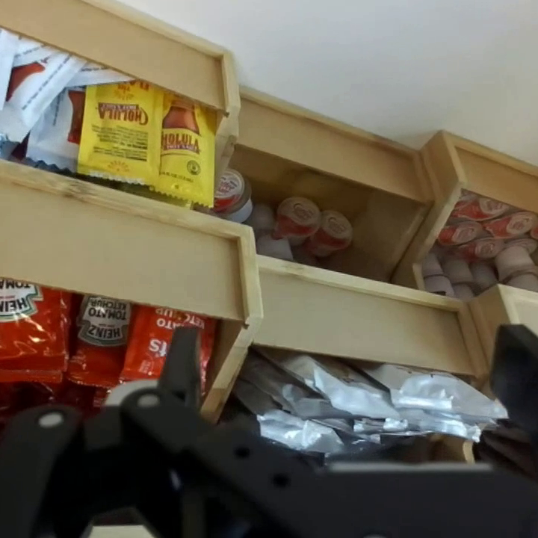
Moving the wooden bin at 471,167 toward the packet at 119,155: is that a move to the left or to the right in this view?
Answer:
left
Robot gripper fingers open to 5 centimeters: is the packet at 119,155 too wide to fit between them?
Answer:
no
